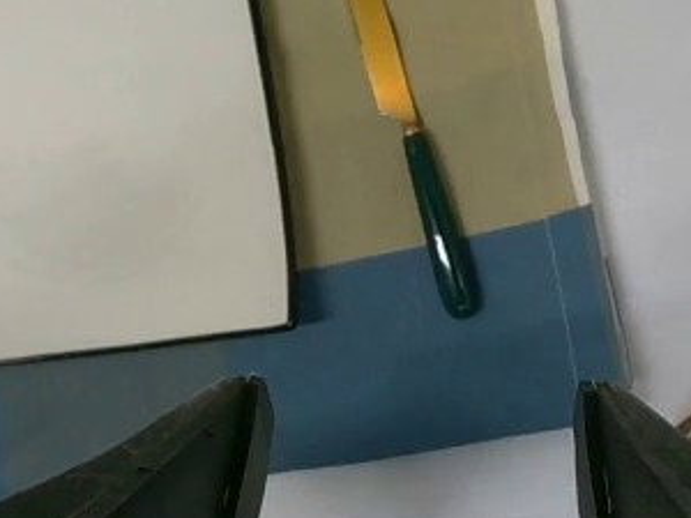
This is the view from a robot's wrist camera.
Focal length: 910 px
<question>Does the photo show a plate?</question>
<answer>Yes</answer>
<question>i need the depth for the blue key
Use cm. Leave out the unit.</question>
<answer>No blue key visible</answer>
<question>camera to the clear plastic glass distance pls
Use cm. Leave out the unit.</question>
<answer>Clear plastic glass not visible</answer>
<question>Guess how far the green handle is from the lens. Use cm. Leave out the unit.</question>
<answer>38.6</answer>
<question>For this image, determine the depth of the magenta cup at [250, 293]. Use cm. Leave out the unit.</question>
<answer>No magenta cup in this image</answer>
